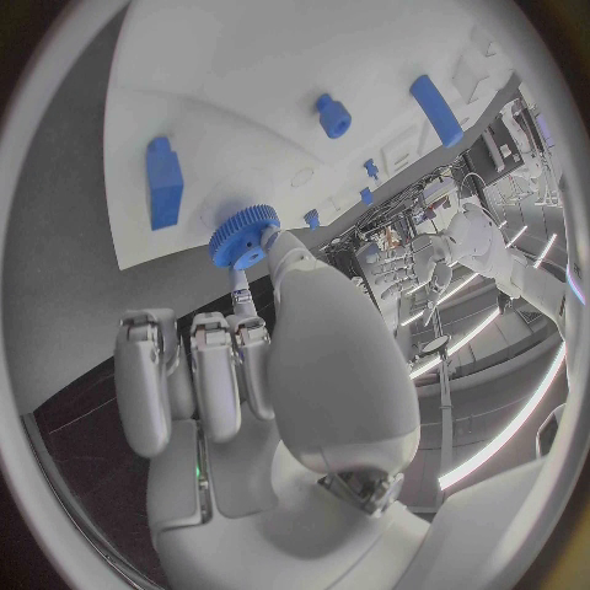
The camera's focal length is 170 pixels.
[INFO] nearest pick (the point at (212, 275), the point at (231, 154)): point at (231, 154)
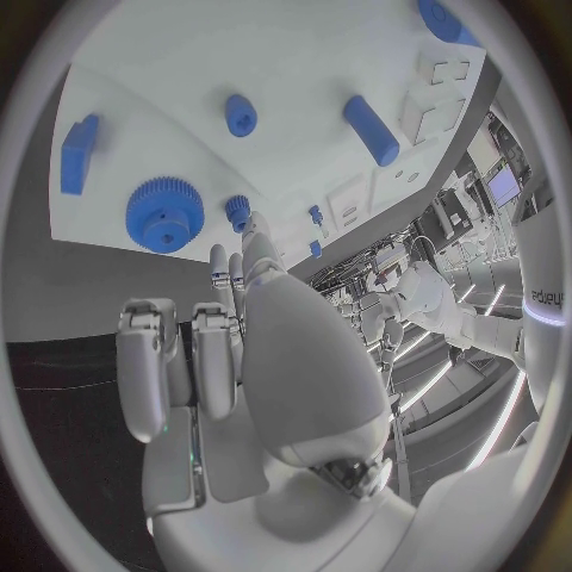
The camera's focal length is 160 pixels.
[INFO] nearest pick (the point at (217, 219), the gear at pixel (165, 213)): gear at pixel (165, 213)
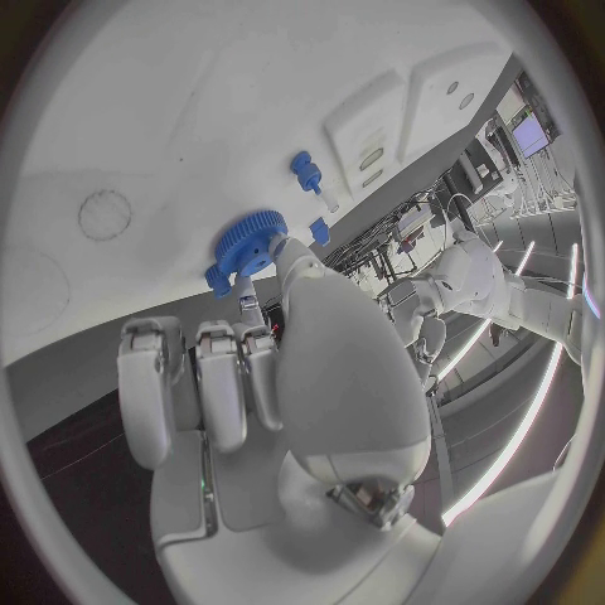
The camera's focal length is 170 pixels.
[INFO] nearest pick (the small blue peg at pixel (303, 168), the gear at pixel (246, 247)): small blue peg
